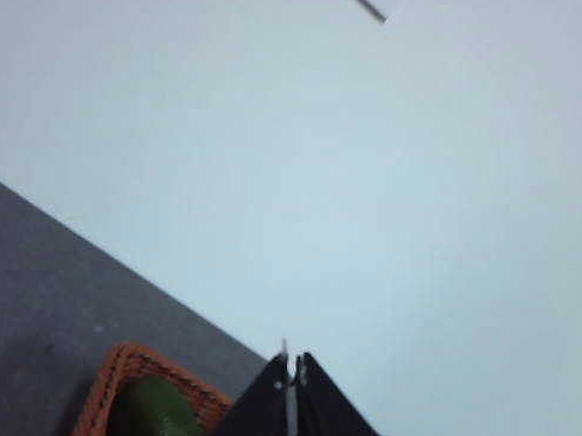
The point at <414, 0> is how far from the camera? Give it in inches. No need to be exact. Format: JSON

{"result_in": 29}

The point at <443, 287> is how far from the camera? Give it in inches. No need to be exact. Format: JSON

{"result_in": 32}

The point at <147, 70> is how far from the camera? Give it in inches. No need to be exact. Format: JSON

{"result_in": 27}

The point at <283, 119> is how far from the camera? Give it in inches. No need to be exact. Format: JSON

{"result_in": 29}

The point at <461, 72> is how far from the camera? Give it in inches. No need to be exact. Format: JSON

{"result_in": 30}

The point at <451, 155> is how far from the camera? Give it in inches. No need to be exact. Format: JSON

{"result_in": 31}

